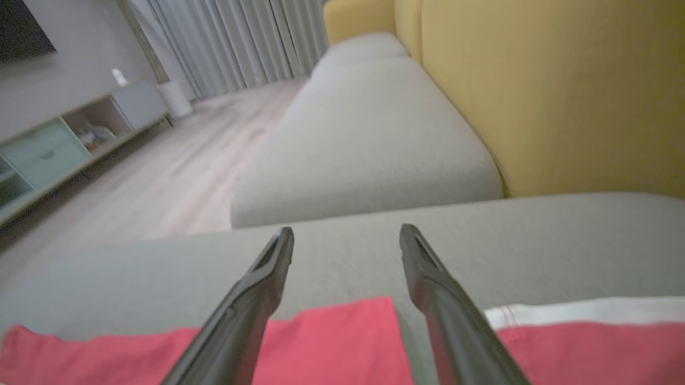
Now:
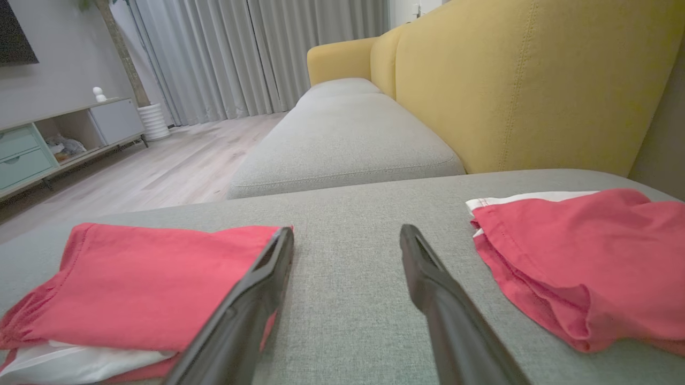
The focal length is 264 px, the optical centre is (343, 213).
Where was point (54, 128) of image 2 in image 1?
[82, 116]
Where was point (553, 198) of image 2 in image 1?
[611, 318]
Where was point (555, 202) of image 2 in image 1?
[615, 333]
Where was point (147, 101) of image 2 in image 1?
[167, 78]
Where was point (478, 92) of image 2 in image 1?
[520, 81]
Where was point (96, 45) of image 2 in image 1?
[109, 24]
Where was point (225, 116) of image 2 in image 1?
[244, 85]
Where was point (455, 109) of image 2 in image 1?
[490, 96]
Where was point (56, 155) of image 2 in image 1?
[87, 144]
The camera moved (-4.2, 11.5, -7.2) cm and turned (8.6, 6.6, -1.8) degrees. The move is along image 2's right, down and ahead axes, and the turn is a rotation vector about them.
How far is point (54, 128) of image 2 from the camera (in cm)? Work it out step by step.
In image 1: (82, 116)
Lens distortion: too large to triangulate
Depth ≈ 200.1 cm
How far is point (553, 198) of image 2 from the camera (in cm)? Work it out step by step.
In image 1: (611, 318)
Lens distortion: too large to triangulate
Depth ≈ 24.4 cm
